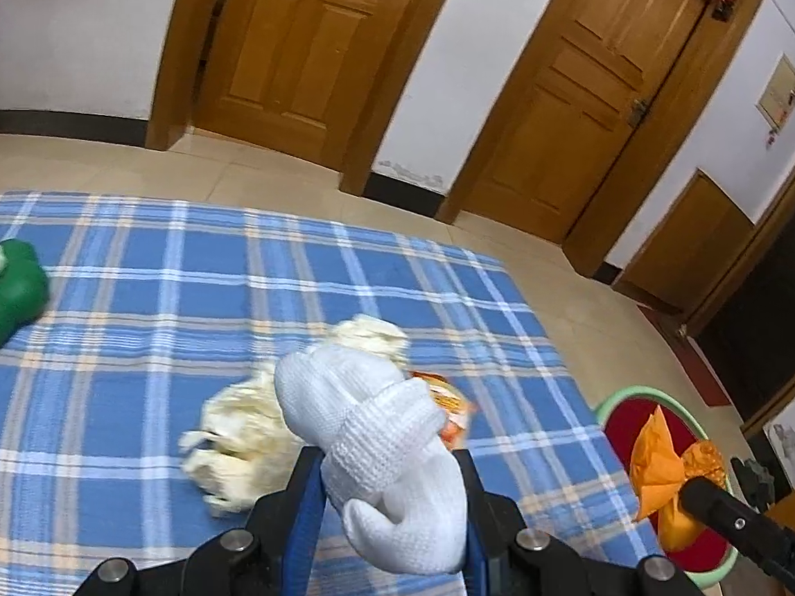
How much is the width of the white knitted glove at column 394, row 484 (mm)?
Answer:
35 mm
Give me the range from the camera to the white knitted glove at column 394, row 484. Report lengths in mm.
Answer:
99 mm
